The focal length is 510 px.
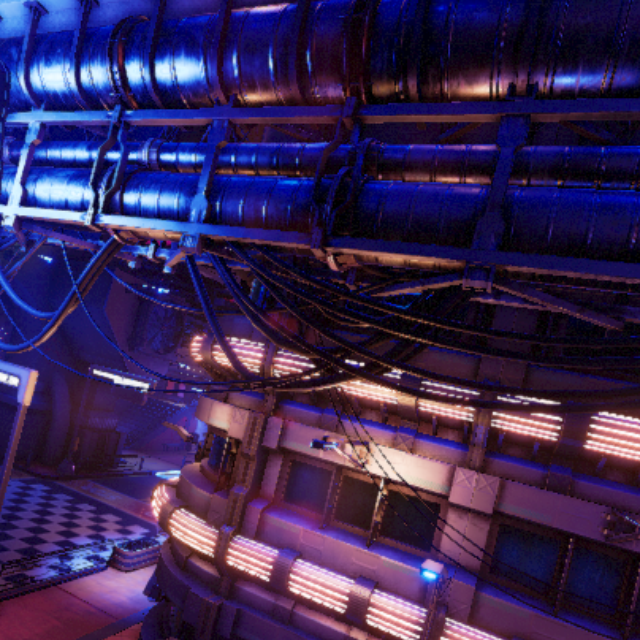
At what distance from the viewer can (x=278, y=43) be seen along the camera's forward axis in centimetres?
897

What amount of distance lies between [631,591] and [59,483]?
2915 centimetres

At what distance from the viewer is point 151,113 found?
10261 mm

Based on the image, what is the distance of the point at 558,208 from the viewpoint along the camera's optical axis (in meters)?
7.48

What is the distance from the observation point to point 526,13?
24.7ft

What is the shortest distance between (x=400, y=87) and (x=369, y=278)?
3.17 m

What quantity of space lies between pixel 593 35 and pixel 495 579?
9.60m

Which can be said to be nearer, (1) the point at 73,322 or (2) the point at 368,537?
(2) the point at 368,537

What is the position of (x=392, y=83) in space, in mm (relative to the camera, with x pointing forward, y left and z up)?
(8534, -1085, 3634)

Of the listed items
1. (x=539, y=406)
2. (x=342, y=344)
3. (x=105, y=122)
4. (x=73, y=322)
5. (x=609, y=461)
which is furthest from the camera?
(x=73, y=322)

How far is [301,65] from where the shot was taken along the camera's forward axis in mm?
8907

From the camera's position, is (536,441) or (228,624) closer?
(536,441)

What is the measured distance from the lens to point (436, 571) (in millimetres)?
7857

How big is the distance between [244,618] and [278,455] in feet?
13.1

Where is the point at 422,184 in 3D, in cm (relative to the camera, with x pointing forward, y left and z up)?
(851, -159, 209)

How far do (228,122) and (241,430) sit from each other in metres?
6.81

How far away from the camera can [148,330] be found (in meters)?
33.0

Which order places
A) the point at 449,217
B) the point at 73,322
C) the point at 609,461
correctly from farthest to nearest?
the point at 73,322 > the point at 609,461 > the point at 449,217

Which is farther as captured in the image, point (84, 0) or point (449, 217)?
point (84, 0)

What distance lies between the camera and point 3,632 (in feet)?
41.2

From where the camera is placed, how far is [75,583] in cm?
1642

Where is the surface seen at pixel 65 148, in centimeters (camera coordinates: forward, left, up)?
(1245, 621, 410)

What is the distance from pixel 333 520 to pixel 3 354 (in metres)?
29.8
